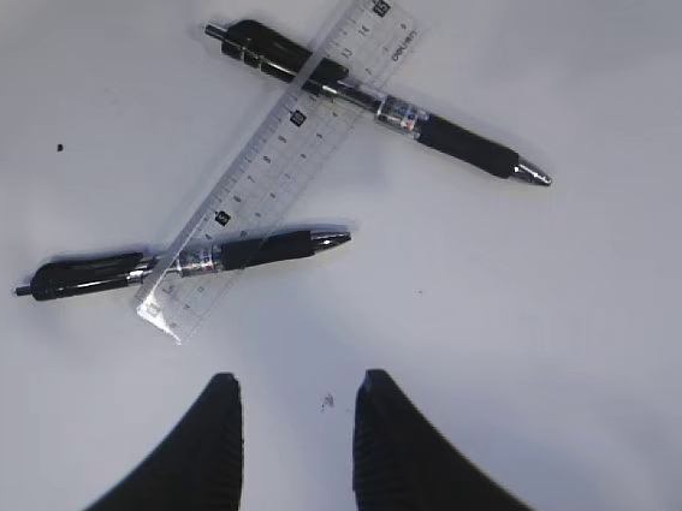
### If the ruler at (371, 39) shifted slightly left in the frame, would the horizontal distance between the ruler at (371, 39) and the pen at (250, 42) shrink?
yes

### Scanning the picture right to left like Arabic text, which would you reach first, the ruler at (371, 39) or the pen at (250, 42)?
the ruler

